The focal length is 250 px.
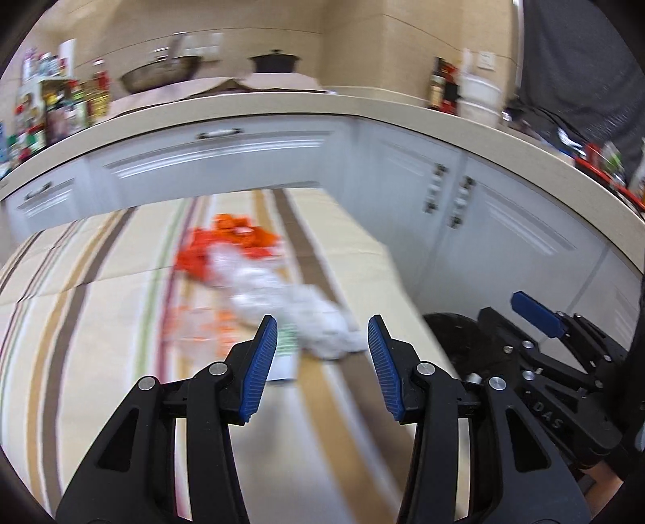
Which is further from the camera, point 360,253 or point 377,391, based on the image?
point 360,253

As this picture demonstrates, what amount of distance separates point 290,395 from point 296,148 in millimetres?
674

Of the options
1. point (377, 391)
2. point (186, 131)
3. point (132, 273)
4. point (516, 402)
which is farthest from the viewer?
point (186, 131)

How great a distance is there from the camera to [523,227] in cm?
34.5

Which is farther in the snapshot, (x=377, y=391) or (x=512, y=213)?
(x=512, y=213)

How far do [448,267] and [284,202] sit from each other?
0.404 m

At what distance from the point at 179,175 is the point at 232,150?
6.26 inches

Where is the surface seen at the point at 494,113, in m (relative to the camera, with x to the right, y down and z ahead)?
(0.621, -0.539, 0.628)

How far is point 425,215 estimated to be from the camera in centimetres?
56.8

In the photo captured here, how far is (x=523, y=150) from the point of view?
279 mm

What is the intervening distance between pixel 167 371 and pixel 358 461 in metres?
0.152

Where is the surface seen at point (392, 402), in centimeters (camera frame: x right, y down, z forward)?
(2.3, 4.8, 7.2)

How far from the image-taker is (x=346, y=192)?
0.850 metres

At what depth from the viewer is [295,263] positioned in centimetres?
26.8

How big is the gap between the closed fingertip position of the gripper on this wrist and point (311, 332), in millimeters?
33

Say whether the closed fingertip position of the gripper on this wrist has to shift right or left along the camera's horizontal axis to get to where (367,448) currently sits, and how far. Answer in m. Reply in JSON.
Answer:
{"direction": "right", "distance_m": 0.029}

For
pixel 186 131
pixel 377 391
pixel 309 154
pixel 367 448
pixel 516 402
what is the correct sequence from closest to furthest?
1. pixel 516 402
2. pixel 367 448
3. pixel 377 391
4. pixel 186 131
5. pixel 309 154

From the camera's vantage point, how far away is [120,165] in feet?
1.490

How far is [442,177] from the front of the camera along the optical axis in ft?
1.591

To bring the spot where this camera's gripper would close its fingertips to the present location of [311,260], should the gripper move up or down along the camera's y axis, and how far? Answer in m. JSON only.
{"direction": "up", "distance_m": 0.035}

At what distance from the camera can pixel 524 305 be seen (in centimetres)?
15.2

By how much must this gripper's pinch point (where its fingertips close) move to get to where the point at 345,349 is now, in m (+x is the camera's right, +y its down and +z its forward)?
(0.016, 0.030, 0.043)

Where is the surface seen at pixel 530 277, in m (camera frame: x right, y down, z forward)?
(0.387, 0.031, 0.347)

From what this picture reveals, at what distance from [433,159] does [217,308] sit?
1.726ft

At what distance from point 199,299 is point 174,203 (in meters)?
0.259

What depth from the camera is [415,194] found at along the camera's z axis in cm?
58.0
